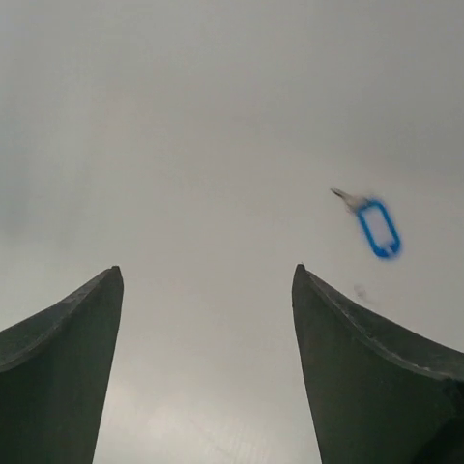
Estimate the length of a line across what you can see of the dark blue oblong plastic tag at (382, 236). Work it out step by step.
Physical size ≈ 5.0 cm
Edge pixels: (366, 201), (393, 258)
Size in pixels = √((393 - 366)² + (258 - 201)²) = 63 px
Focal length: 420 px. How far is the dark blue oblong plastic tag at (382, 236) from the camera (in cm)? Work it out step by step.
Distance = focal length × physical size / size in pixels = 420 × 5.0 / 63 = 33.3 cm
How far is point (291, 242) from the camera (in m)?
0.349
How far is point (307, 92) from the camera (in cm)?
35.9
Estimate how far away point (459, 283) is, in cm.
32.4
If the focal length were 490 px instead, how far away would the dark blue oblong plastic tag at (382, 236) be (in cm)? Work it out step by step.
Distance = focal length × physical size / size in pixels = 490 × 5.0 / 63 = 38.9 cm
